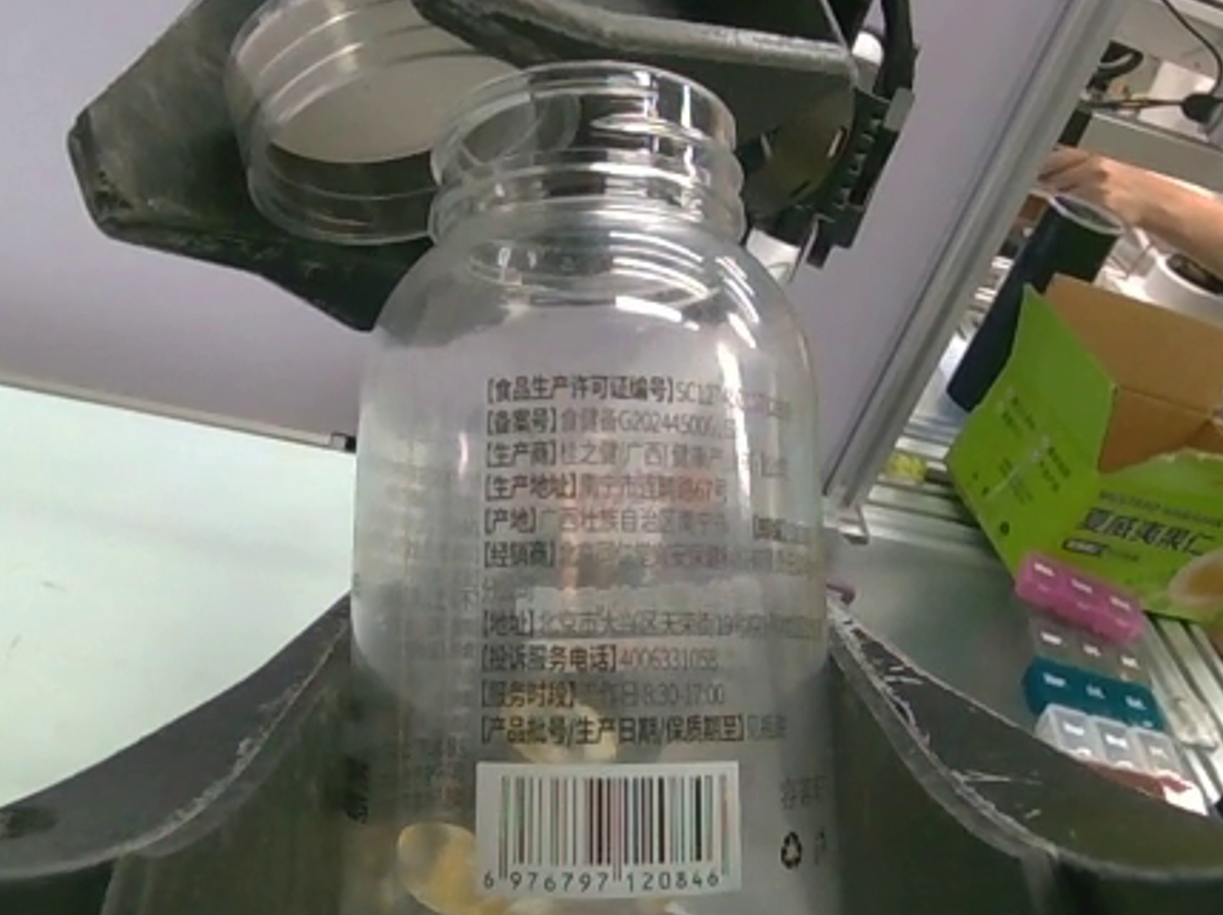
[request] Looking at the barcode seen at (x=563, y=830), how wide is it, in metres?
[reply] 0.011 metres
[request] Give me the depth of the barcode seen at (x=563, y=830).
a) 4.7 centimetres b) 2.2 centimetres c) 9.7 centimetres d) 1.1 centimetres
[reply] c
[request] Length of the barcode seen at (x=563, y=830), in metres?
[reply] 0.023 metres
